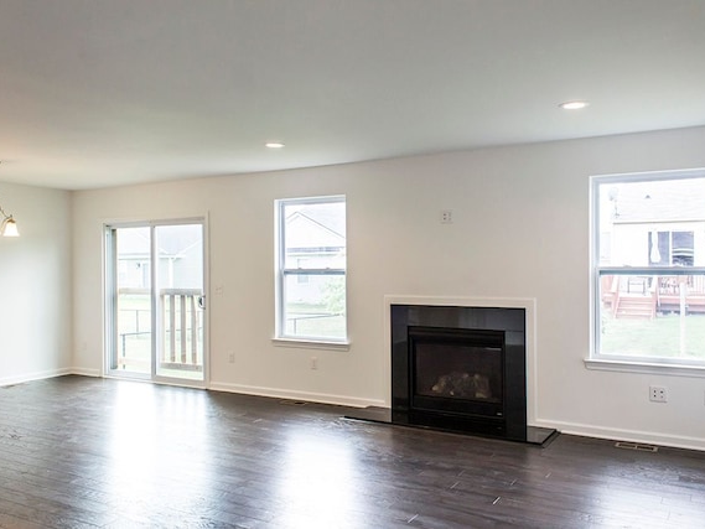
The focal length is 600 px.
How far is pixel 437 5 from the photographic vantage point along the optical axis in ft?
7.53

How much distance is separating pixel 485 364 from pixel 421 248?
116 cm

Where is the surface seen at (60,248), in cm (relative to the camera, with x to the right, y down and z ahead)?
(-375, -21, 761)

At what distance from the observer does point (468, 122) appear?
4152 mm

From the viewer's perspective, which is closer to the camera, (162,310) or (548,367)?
(548,367)

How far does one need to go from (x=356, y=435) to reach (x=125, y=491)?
1.82 meters

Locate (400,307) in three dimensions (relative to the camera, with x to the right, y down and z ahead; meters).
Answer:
(0.44, 0.40, 5.49)

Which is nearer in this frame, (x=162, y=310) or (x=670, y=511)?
(x=670, y=511)

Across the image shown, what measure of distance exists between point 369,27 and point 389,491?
2571 mm

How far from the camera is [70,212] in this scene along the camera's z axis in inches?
304

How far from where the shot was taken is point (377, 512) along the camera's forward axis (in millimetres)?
3250

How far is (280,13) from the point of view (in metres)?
2.35

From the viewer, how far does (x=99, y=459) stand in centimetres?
418

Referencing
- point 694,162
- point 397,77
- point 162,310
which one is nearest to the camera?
point 397,77

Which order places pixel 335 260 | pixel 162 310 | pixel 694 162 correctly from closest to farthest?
pixel 694 162, pixel 335 260, pixel 162 310

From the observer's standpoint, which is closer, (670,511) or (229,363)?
(670,511)

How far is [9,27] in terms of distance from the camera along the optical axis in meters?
2.45

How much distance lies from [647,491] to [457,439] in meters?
1.44

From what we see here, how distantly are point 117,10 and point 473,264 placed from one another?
363 cm

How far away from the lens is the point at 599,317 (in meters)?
4.80

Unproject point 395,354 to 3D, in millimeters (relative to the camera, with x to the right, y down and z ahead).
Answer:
(399, 833, 5498)

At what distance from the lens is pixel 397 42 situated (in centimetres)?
267

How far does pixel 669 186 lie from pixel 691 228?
1.17ft
